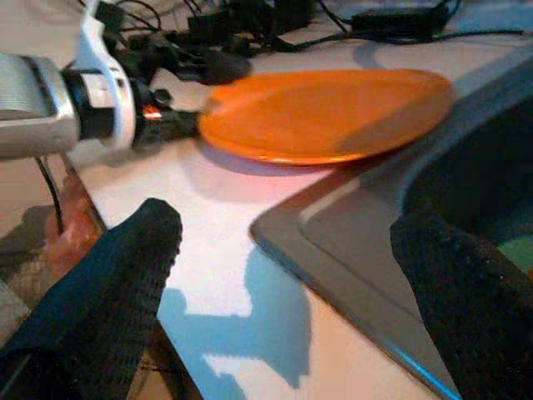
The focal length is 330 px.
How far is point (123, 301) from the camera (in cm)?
6.7
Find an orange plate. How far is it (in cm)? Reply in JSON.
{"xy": [245, 118], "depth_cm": 33.5}
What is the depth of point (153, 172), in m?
0.296
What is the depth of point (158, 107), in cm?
24.8
